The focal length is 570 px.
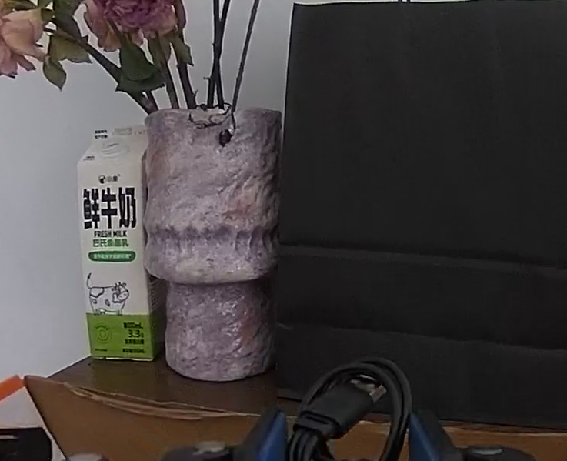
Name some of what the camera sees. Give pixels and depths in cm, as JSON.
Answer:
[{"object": "cardboard box", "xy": [163, 417], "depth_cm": 29.8}]

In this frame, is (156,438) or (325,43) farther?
(325,43)

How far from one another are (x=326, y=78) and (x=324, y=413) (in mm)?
343

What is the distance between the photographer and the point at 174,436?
0.298 m

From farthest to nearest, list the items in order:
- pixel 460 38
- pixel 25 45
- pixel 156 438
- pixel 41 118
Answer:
pixel 41 118 > pixel 25 45 > pixel 460 38 > pixel 156 438

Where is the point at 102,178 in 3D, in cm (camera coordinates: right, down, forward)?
(-17.7, -5.3, 54.0)

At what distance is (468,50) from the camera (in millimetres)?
397

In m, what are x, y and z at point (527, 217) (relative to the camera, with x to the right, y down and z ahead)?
(0.172, -0.012, 0.381)

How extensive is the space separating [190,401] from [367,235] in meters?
0.203

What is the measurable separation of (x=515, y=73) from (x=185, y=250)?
0.297 meters

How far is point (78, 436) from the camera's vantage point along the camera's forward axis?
1.048ft

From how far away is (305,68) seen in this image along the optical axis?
0.445 metres

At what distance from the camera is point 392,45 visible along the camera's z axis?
421 mm

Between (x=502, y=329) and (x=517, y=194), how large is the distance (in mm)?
101

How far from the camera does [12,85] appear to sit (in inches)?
28.01

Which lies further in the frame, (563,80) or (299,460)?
(563,80)

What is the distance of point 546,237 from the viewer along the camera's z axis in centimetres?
37.5

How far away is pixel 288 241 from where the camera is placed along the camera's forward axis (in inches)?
17.96
